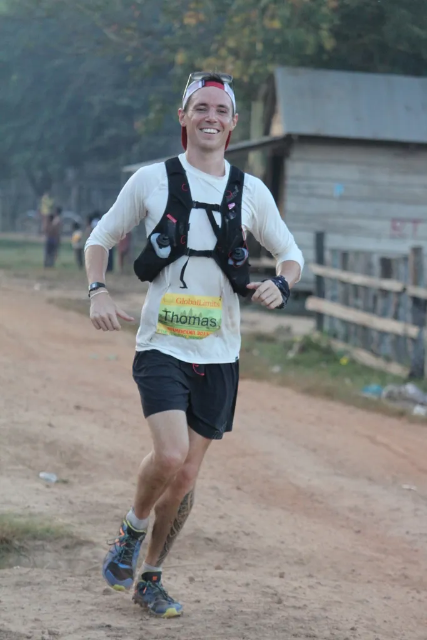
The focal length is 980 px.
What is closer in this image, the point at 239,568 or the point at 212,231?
the point at 212,231

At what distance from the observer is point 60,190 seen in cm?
5738

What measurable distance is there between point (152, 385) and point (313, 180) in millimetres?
16147

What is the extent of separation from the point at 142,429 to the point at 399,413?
2890 millimetres

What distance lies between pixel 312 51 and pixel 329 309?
916 cm

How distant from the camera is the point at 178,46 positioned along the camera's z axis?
24266mm

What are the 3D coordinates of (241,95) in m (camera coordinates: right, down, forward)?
(0.70, -5.67, 24.78)

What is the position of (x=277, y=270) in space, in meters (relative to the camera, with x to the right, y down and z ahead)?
(0.28, -0.21, 4.29)

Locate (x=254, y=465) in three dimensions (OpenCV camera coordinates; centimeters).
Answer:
(31, 110, 740)

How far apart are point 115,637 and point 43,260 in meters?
27.6

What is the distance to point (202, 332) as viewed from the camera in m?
4.03

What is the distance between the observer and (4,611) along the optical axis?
163 inches

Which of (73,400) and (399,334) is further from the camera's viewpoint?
(399,334)

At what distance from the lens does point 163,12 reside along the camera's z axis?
874 inches

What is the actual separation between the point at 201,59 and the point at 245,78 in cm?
116

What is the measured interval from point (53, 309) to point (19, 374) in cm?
692

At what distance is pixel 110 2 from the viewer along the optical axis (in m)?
23.9

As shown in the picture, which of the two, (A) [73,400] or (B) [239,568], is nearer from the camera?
(B) [239,568]

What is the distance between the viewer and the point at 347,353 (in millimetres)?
13016

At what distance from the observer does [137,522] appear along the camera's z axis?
13.8ft

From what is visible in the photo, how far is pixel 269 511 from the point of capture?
635cm

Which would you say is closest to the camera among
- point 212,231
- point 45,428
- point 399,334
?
point 212,231

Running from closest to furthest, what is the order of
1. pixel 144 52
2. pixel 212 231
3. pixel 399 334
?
pixel 212 231 → pixel 399 334 → pixel 144 52
